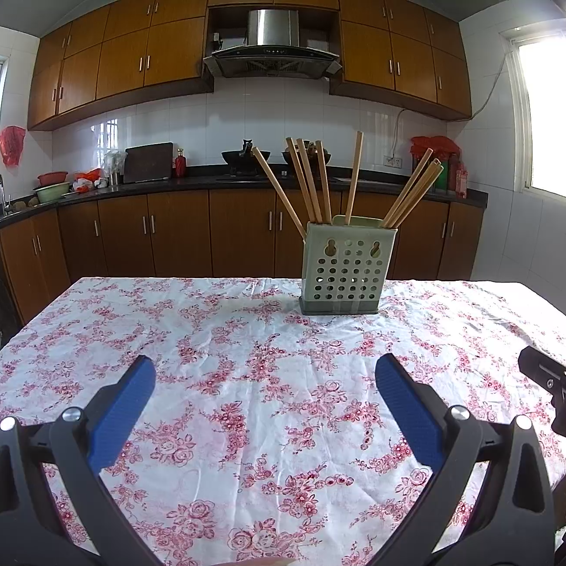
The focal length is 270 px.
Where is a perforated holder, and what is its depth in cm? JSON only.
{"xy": [346, 260], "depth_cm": 36.9}
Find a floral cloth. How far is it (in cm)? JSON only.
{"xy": [266, 443], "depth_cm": 20.3}
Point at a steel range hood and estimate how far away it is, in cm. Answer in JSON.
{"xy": [249, 58], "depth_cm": 120.6}
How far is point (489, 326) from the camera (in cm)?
35.3
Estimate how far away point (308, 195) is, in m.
0.312
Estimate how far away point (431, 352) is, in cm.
30.8
